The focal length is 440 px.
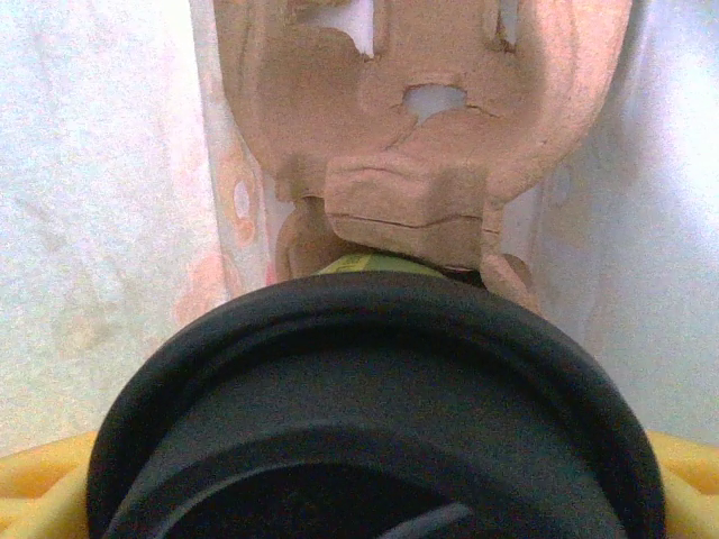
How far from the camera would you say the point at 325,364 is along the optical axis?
5.9 cm

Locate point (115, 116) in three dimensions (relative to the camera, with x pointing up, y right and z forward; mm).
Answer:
(59, -93, 164)

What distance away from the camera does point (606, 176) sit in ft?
0.544

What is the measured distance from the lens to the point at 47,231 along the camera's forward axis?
0.605 ft

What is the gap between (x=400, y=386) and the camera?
55 millimetres

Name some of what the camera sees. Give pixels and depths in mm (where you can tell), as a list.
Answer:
- takeout coffee (371, 382): 55 mm
- brown pulp carrier (416, 113): 149 mm
- bag (380, 264)

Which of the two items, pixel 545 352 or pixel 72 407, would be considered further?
pixel 72 407

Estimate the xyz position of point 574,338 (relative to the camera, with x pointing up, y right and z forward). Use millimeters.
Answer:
(-29, 95, 196)

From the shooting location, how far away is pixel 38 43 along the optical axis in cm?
15.5

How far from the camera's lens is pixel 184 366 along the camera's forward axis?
6.4 cm

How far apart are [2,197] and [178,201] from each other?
73mm

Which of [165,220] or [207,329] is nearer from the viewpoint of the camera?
[207,329]

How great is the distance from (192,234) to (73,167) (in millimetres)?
52

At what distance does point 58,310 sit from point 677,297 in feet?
0.900

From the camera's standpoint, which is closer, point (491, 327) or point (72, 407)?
point (491, 327)

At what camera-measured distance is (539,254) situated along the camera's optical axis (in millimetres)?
179

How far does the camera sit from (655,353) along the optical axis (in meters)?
0.197

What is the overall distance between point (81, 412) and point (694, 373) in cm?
29.9
